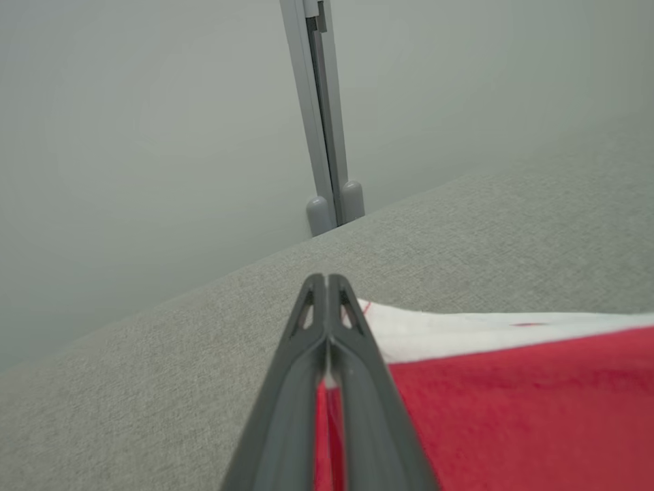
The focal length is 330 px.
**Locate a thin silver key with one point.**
I don't see the thin silver key anywhere in the frame.

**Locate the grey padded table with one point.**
(579, 217)

